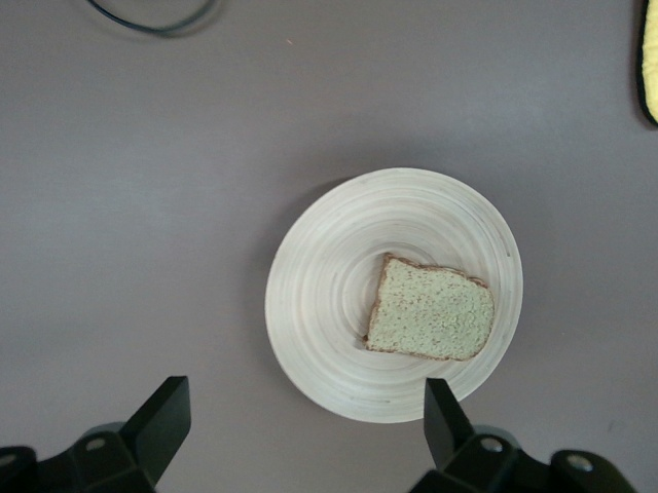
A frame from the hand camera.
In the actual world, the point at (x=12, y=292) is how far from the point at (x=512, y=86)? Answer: Around 24 inches
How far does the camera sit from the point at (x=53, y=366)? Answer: Around 18 inches
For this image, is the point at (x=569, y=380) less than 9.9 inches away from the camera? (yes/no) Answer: No
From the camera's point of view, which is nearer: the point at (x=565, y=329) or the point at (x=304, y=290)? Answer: The point at (x=304, y=290)
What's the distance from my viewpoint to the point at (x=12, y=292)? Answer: Around 17 inches
